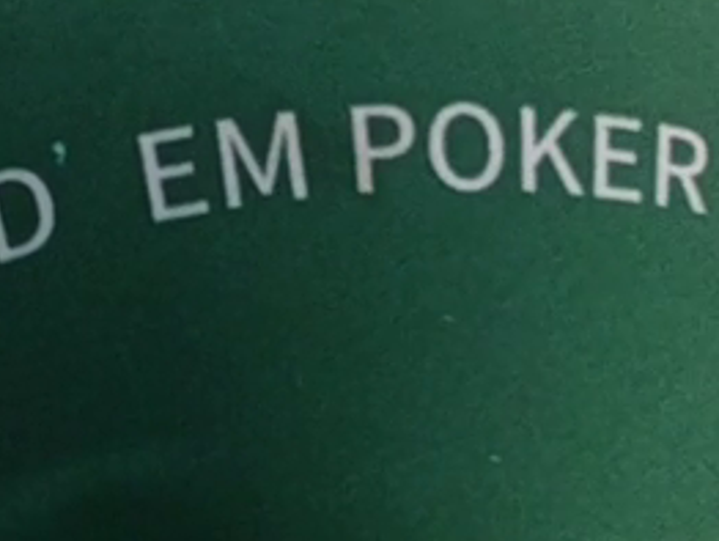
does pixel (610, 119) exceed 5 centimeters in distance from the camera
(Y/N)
Y
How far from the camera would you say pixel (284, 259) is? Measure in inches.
Estimated at 4.1 inches.
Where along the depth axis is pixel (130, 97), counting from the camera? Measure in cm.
About 10.4 centimeters from the camera.
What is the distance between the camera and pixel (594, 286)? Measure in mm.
It's 112 millimeters away.
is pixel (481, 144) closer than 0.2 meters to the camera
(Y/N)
Y
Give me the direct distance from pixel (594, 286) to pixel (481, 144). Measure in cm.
Around 2.2 centimeters.
